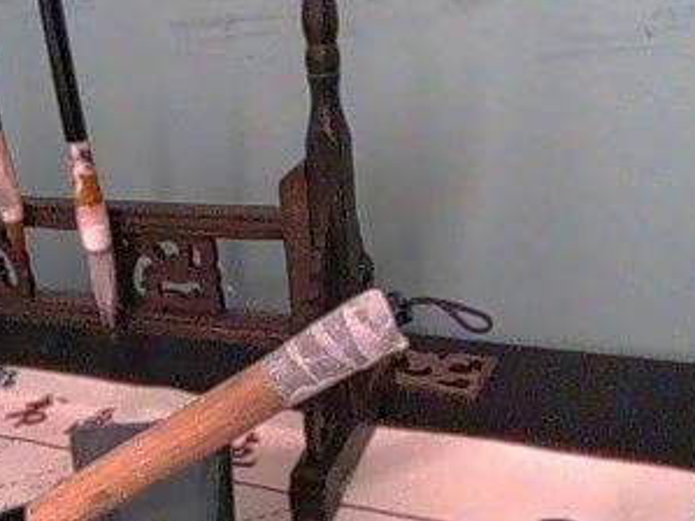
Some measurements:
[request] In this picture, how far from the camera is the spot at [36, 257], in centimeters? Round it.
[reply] I'd estimate 55 centimeters.
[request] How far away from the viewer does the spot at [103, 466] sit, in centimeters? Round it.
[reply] Estimated at 23 centimeters.
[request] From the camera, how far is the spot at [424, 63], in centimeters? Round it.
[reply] It's about 42 centimeters away.
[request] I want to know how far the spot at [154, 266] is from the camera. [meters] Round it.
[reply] The depth is 0.37 meters.
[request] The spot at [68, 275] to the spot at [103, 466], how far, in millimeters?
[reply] Roughly 340 millimeters.
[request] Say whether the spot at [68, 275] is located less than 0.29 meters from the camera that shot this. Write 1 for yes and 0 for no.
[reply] 0
